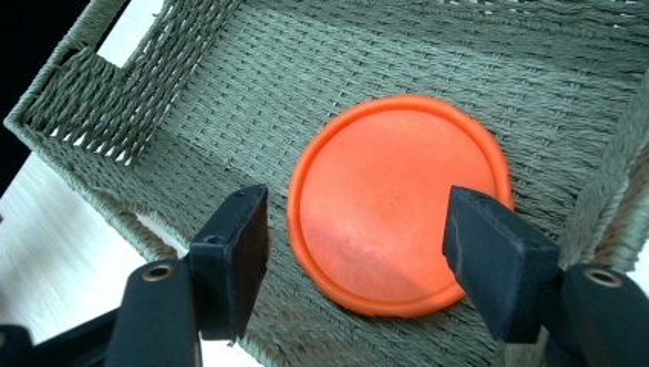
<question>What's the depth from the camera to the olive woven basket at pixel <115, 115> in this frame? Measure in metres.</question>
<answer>The olive woven basket at pixel <115, 115> has a depth from the camera of 0.324m.</answer>
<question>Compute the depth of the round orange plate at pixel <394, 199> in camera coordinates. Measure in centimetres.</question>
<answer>The estimated depth of the round orange plate at pixel <394, 199> from the camera is 22.2cm.</answer>
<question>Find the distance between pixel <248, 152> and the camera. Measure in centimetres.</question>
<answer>Pixel <248, 152> is at a depth of 30.8cm.</answer>
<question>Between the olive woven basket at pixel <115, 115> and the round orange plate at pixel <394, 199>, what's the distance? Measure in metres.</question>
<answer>The 3D distance between the olive woven basket at pixel <115, 115> and the round orange plate at pixel <394, 199> comes to 0.282m.</answer>
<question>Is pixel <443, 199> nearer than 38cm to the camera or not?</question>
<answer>yes</answer>
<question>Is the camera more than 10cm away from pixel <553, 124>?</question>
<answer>yes</answer>
